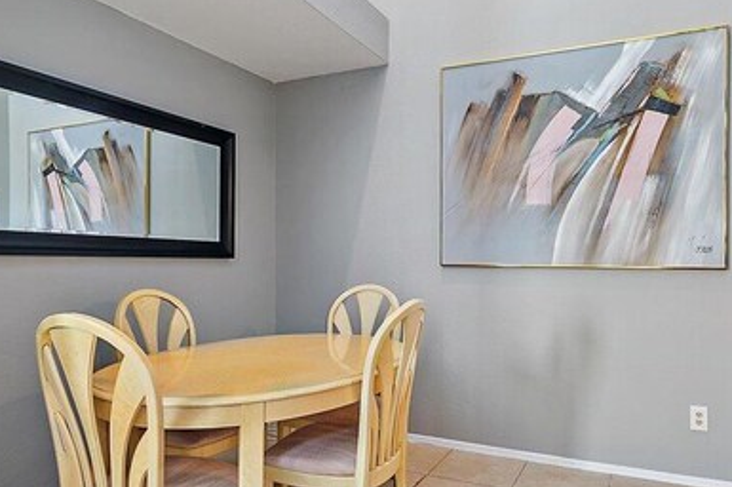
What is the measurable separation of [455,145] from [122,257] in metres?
1.87

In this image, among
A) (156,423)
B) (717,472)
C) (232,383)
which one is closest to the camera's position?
(156,423)

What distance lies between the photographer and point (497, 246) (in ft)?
9.66

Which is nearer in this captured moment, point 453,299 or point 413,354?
point 413,354

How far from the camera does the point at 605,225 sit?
2666 mm

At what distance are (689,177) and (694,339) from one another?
786 millimetres

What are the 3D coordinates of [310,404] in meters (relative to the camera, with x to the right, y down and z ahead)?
(-0.17, 0.50, 1.66)

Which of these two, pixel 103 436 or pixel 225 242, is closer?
pixel 103 436

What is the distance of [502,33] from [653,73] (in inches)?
33.2

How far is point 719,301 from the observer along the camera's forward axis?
2.45m

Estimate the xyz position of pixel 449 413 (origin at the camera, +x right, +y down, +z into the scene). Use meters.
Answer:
(0.50, 1.00, 3.09)

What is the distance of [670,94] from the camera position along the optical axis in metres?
2.54

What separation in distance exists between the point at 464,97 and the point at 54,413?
249cm

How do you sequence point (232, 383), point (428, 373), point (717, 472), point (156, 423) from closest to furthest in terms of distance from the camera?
point (156, 423) < point (232, 383) < point (717, 472) < point (428, 373)

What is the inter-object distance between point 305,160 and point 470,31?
1.33m

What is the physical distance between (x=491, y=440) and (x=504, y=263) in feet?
3.31

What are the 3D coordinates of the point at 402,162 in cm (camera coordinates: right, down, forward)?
(23, -49, 328)

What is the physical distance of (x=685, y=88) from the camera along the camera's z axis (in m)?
2.52

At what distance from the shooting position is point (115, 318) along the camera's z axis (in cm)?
253

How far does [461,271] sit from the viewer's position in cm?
307

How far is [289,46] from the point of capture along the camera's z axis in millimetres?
3099

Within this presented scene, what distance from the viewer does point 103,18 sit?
2662 mm

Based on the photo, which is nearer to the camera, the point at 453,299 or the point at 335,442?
the point at 335,442
